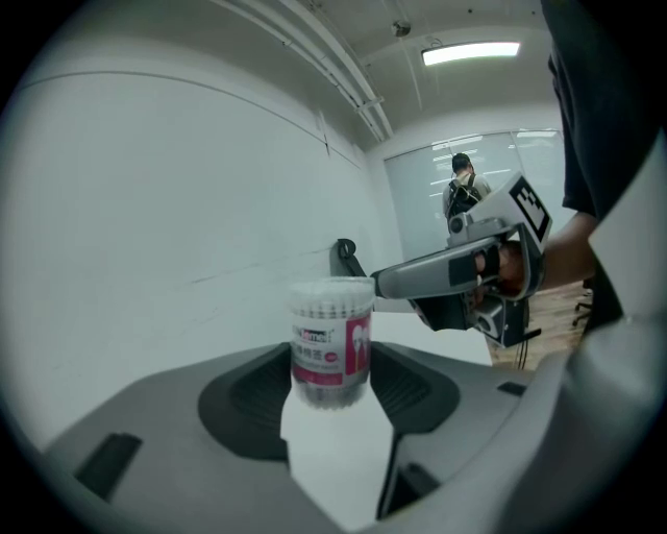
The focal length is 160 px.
[request] What's the range from the camera to point [250, 300]?
[reply] Around 675 millimeters
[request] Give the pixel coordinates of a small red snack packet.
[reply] Small red snack packet not found
[request] Depth comparison between point [347, 139] and point [454, 222]: which is farther?
[reply] Point [347, 139]
[request] the depth at the cotton swab container?
[reply] Around 77 millimeters
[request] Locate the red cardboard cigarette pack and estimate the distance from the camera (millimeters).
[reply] Red cardboard cigarette pack not visible
